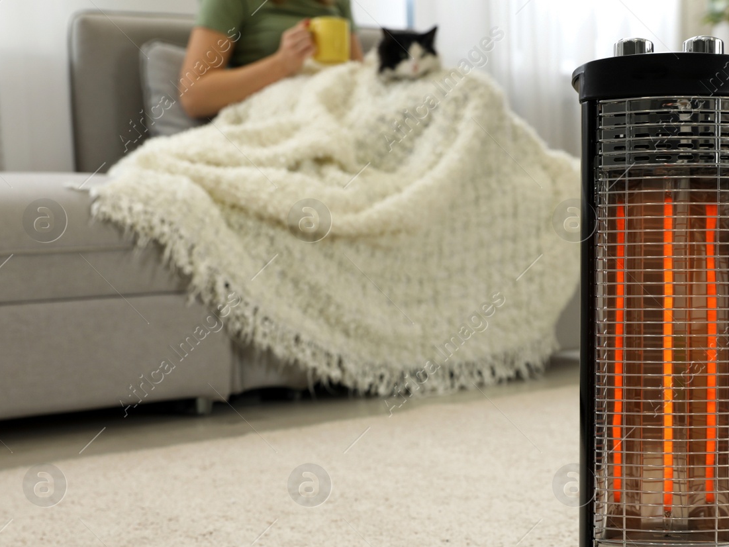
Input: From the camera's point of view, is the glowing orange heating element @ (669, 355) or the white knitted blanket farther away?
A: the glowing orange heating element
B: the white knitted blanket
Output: B
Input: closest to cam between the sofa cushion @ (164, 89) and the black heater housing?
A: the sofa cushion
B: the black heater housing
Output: B
